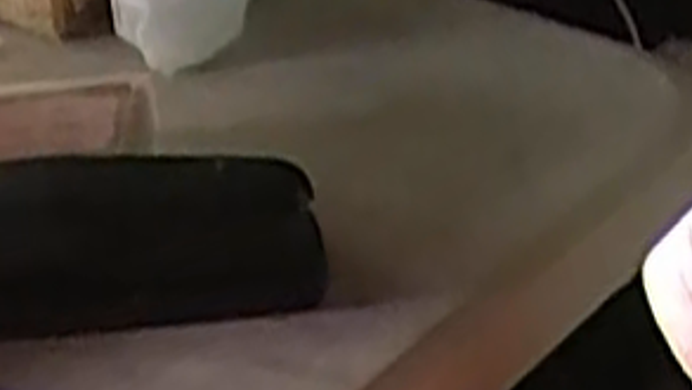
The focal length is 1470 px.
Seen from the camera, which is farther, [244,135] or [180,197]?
[244,135]

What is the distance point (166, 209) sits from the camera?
478 mm

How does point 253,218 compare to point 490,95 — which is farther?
point 490,95

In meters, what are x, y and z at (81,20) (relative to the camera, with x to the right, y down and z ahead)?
(-0.120, -0.079, 0.662)

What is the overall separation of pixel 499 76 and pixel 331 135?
0.276 ft

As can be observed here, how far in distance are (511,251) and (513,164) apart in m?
0.059

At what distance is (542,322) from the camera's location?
0.503 metres

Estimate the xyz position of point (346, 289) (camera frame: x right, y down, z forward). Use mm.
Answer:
(0, 31, 482)

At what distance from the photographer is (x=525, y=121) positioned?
1.898 feet

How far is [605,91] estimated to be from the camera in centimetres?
60.2

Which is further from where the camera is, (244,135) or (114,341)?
(244,135)

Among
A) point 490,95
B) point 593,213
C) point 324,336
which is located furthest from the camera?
point 490,95

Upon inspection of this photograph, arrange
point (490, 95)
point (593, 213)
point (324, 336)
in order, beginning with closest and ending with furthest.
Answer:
1. point (324, 336)
2. point (593, 213)
3. point (490, 95)

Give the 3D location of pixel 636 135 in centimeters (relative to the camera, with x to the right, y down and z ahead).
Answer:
(11.1, -2.3, 57.2)

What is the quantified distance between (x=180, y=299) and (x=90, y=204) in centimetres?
4.3

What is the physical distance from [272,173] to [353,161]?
7.2 centimetres

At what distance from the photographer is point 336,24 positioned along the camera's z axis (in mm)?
636

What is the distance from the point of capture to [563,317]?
1.690 feet

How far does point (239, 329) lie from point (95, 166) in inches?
2.90

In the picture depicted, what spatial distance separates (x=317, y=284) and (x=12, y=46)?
0.236 meters

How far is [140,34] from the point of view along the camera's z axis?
0.622 meters

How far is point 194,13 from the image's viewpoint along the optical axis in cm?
62.0

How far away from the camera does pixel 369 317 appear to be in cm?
47.0
